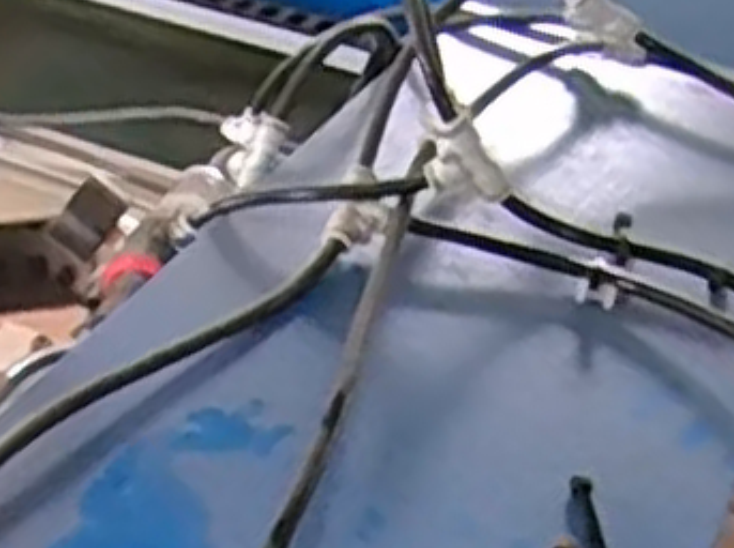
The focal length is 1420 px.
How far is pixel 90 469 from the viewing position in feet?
1.60

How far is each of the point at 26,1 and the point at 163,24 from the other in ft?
1.00

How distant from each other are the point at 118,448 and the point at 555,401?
0.17 meters

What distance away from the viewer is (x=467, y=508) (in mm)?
498

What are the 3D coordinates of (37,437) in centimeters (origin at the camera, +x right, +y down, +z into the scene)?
(-11.3, 5.6, 48.2)

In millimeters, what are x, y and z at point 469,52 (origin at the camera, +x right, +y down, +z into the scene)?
(57, -123, 795)

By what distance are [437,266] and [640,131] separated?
0.20 m

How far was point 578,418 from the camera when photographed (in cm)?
54.4

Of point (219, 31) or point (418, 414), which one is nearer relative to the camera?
point (418, 414)

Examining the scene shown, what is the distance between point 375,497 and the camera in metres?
0.49

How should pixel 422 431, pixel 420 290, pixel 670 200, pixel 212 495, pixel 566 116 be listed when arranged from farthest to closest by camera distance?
pixel 566 116 > pixel 670 200 > pixel 420 290 > pixel 422 431 > pixel 212 495

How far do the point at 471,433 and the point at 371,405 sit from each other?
39 millimetres

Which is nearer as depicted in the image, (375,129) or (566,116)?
(375,129)

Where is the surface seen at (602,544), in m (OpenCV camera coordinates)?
(0.079, 0.091, 0.482)

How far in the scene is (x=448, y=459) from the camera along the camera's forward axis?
520mm

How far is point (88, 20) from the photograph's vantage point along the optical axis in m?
2.80

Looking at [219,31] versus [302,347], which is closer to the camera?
[302,347]

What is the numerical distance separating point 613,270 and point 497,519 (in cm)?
15.4

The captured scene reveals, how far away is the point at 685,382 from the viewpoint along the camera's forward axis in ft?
1.87

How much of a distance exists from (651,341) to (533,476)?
107 millimetres

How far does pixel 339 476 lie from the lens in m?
0.50

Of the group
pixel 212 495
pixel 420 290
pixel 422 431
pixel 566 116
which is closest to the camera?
pixel 212 495

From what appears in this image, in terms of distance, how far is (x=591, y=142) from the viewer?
74.8 centimetres
